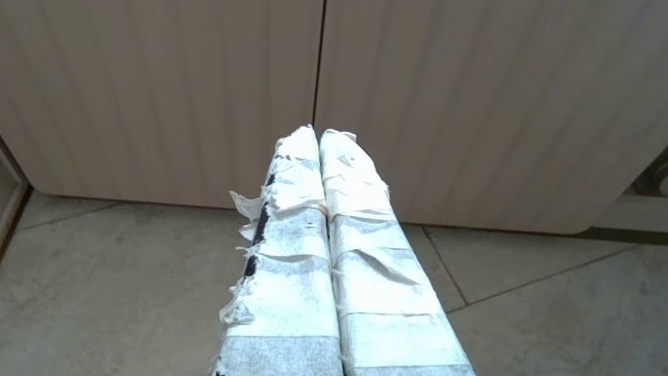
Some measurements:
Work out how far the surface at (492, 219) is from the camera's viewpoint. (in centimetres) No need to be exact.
approximately 84 centimetres
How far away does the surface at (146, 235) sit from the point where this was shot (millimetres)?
approximately 843 millimetres
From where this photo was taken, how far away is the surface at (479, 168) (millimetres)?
approximately 732 millimetres
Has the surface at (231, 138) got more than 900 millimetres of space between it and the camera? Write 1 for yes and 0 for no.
0
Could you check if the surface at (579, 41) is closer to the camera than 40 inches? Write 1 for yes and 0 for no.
1
